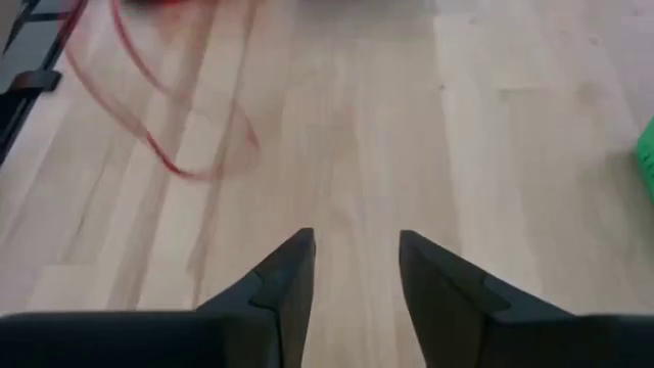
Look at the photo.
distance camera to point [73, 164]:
309 millimeters.
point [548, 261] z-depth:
219 millimeters.
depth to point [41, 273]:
265 millimeters.
